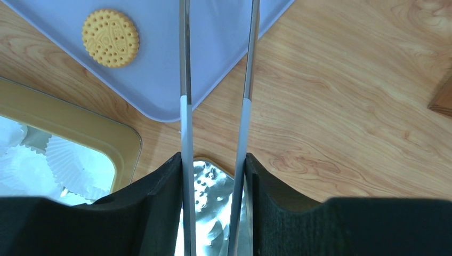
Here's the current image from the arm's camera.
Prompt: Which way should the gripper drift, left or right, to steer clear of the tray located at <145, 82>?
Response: right

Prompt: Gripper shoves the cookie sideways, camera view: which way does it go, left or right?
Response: left

